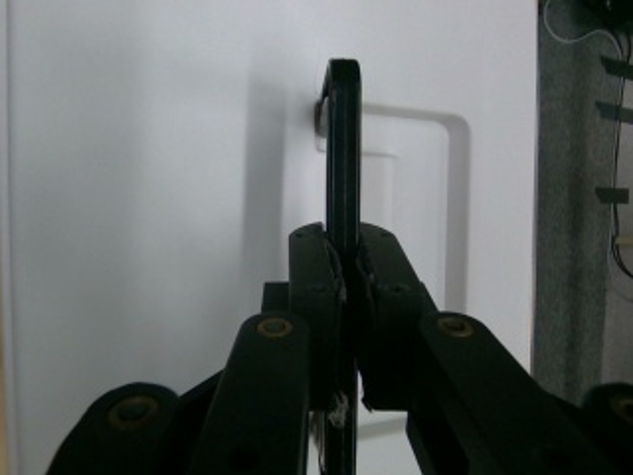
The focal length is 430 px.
(1) How far is the thin black handle at column 343, row 149 from the surface at column 541, row 246, in m? A rough figure will do.
Solution: 1.26 metres or so.
(2) How far is the surface at column 442, row 337 from the surface at column 630, row 76, in m? A rough figure will do.
Solution: 1.64 metres or so.
(3) How far is the surface at column 572, row 30 from the surface at column 446, row 339, in m? A rough figure will do.
Solution: 1.48 metres or so.
(4) How far is the surface at column 542, row 289 from the surface at column 544, row 94, in m? A rough figure will do.
Solution: 0.54 metres or so.
(5) Tell me how far into the scene the thin black handle at column 343, row 149 sits, measured from the camera. Give it in m. A rough figure will do.
Solution: 0.10 metres from the camera.
